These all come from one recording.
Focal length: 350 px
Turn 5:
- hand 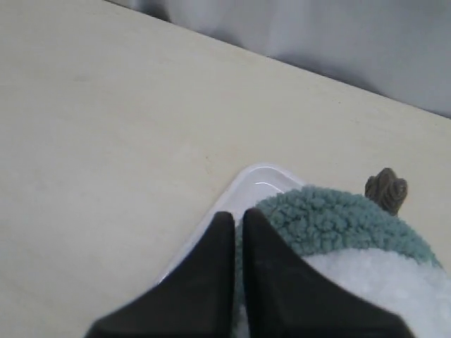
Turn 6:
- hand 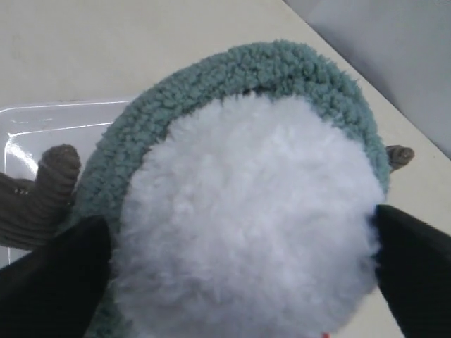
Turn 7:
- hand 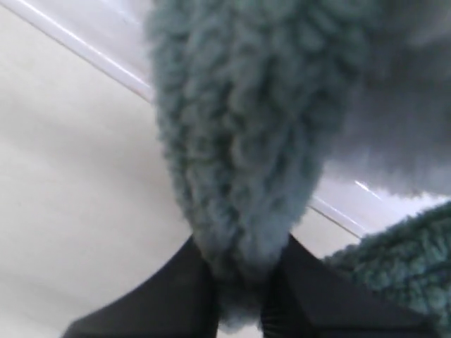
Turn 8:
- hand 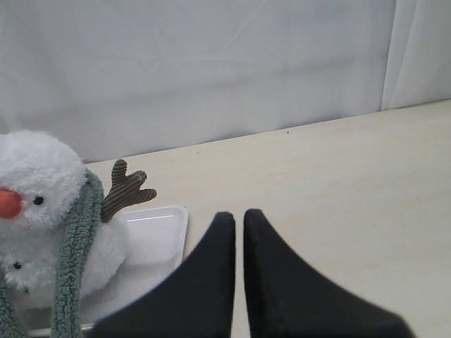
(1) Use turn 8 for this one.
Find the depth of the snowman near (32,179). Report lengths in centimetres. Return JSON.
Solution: {"result_cm": 30.6}
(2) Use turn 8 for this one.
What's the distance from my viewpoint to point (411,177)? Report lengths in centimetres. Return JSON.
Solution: {"result_cm": 50.1}
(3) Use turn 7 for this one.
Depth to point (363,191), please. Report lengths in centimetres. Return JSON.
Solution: {"result_cm": 16.8}
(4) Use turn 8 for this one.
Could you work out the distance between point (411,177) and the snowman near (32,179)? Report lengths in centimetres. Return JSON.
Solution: {"result_cm": 47.7}
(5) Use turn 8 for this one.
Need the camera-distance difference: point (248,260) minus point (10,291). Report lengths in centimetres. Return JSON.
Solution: {"result_cm": -23.3}
